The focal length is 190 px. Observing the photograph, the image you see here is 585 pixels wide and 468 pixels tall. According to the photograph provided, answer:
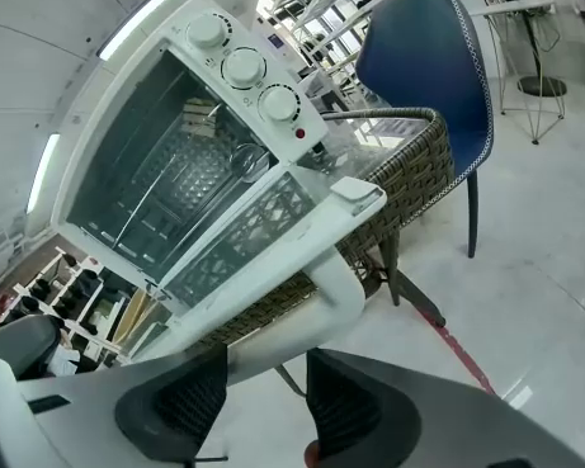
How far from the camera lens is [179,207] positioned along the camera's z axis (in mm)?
471

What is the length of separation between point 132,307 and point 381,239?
19.47 inches

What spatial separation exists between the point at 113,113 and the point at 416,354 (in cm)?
89.8

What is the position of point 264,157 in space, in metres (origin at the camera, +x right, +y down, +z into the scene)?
(-0.044, -0.126, 0.306)

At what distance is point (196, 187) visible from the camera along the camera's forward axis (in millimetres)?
458

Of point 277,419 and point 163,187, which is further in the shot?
point 277,419

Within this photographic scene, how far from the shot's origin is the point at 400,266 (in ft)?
2.574

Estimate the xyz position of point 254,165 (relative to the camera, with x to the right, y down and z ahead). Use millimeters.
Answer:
(-62, -117, 315)

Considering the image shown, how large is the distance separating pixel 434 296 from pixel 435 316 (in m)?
0.165

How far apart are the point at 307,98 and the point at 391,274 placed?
369mm

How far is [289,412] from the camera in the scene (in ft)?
1.930

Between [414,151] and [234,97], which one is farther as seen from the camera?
[234,97]

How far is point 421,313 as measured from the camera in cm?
58.0

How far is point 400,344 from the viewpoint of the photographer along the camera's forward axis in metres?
0.559

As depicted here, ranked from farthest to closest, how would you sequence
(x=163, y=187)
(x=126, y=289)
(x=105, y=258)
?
(x=126, y=289)
(x=163, y=187)
(x=105, y=258)

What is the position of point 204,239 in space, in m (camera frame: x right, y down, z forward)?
(-0.138, 0.007, 0.283)

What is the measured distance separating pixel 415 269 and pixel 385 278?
0.402 meters

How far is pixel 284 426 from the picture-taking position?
55.0cm

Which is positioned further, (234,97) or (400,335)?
(400,335)

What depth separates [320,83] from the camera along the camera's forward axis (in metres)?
2.500

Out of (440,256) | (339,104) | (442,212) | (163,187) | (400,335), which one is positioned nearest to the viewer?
(163,187)

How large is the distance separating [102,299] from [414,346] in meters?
3.727

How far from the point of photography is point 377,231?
0.179 meters
